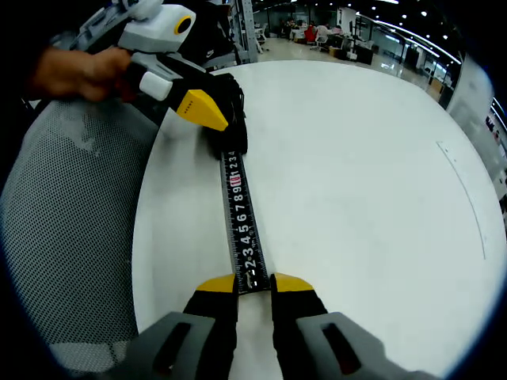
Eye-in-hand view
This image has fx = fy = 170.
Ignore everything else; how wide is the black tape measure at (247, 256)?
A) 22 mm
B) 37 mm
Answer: A
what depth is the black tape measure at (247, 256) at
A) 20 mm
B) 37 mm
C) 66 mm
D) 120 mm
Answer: D
